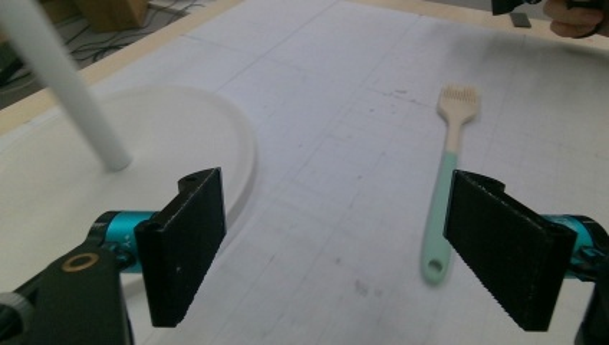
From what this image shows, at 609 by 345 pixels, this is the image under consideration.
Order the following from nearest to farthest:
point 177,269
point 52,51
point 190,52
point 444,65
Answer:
point 177,269 < point 52,51 < point 444,65 < point 190,52

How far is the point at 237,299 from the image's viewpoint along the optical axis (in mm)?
176

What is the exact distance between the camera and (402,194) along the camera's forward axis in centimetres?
22.2

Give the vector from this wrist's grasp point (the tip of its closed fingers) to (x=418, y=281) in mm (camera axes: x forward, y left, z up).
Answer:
(67, -57, -55)

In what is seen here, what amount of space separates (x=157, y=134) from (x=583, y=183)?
330 mm

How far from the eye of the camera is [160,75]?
351 millimetres

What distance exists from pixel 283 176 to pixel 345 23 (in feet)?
0.922

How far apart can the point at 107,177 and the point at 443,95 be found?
0.297m

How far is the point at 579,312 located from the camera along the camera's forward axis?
6.57 inches

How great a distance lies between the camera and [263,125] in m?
0.280

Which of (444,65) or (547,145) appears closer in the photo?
(547,145)

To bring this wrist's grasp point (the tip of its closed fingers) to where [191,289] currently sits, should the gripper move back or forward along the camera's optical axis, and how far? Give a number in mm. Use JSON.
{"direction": "back", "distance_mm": 34}

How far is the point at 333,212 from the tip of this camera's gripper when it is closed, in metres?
0.104

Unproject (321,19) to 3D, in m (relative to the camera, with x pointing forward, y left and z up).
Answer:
(0.432, -0.023, 0.213)

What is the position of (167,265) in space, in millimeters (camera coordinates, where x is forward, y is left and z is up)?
(68, 30, -20)

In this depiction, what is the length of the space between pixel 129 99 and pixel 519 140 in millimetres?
348

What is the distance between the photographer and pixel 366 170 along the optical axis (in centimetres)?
24.0

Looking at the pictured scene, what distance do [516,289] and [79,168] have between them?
272mm

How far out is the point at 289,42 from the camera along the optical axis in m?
0.389

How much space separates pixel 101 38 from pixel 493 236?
2.491 metres

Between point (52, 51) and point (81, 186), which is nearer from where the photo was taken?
point (52, 51)

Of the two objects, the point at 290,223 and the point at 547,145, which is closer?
the point at 290,223

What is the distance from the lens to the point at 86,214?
8.05 inches

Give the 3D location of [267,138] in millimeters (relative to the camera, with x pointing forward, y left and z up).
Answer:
(269, 32, 29)

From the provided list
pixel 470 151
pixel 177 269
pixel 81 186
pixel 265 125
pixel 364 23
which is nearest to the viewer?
pixel 177 269

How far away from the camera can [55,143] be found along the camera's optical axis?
0.252 metres

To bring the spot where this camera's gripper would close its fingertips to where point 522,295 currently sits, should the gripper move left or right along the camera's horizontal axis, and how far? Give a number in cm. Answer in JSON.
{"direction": "right", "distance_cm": 4.1}
